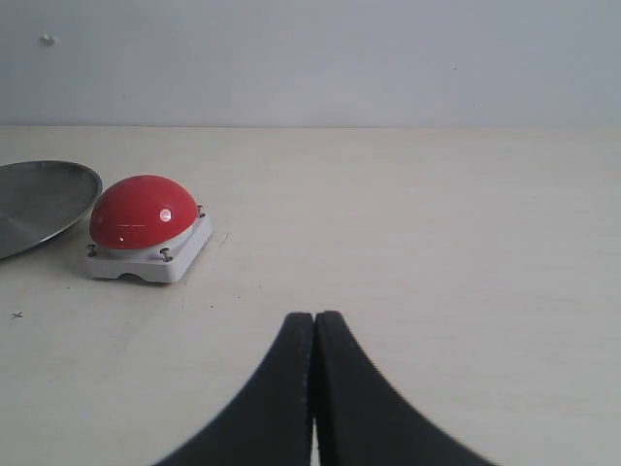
[request] distance gripper fingertips→the red button at column 143, row 211? A rough figure will do. Reply in plain English.
[reply] 31 cm.
